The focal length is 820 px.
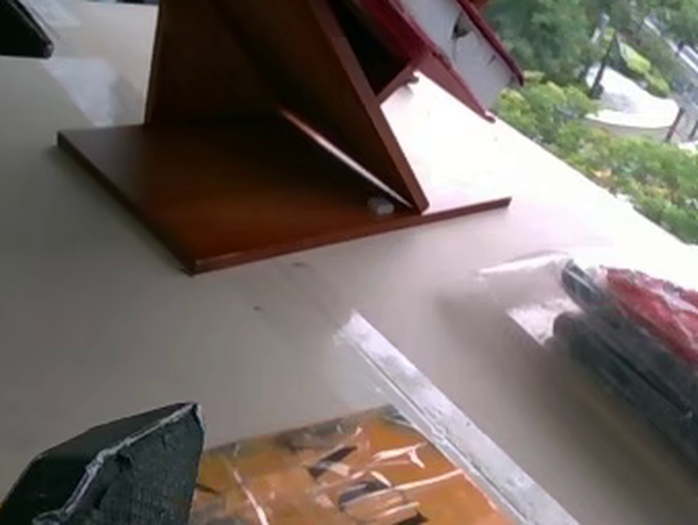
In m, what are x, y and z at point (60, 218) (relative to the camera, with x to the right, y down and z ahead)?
(-0.136, -0.020, 0.402)

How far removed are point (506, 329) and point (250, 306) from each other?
5.17 inches

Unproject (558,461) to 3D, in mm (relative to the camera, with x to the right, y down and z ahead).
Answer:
(89, 84, 334)

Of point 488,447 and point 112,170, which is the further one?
point 112,170

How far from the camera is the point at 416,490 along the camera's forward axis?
0.910 feet

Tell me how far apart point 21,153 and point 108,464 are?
39.9 cm

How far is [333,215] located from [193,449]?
359 mm

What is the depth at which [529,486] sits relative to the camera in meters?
0.315

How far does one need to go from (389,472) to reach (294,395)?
0.187 ft

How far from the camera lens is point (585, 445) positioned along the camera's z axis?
34.9cm

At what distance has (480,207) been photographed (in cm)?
52.1

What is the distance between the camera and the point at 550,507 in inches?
12.05

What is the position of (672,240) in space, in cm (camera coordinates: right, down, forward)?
(21.7, -1.5, 53.6)

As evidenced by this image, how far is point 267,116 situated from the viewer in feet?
1.748

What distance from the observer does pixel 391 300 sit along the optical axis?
0.413m

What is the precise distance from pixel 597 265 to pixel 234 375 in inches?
7.36

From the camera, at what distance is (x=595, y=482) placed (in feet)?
1.080

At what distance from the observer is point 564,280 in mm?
411

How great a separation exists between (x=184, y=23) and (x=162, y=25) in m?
0.012

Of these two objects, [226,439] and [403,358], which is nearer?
[226,439]

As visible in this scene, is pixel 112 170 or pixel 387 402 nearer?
pixel 387 402
